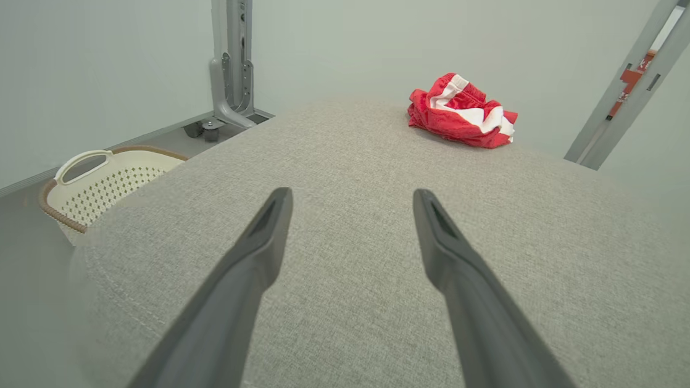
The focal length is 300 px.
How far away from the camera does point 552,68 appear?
2.157 ft

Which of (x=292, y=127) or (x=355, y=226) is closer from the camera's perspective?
(x=355, y=226)

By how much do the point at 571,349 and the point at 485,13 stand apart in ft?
2.338

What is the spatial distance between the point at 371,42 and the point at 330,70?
0.150 m

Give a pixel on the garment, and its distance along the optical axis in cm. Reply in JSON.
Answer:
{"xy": [460, 111], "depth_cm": 39.2}

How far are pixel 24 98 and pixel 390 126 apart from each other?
0.708 meters

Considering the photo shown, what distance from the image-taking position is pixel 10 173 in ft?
1.889

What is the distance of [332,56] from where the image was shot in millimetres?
865

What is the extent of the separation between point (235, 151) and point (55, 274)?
442 mm

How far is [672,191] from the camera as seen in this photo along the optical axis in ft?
2.151

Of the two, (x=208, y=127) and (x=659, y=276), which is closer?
(x=659, y=276)

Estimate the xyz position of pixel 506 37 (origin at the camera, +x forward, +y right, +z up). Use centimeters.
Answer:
(66.7, 37.0, 35.9)

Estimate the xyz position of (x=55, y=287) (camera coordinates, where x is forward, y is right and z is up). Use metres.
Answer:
(0.476, -0.475, -0.155)

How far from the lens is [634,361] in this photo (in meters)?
0.200

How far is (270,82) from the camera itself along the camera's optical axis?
100.5 cm

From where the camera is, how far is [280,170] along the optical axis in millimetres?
307

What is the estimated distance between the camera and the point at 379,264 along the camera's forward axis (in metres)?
0.234

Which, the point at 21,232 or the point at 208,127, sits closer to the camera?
the point at 21,232
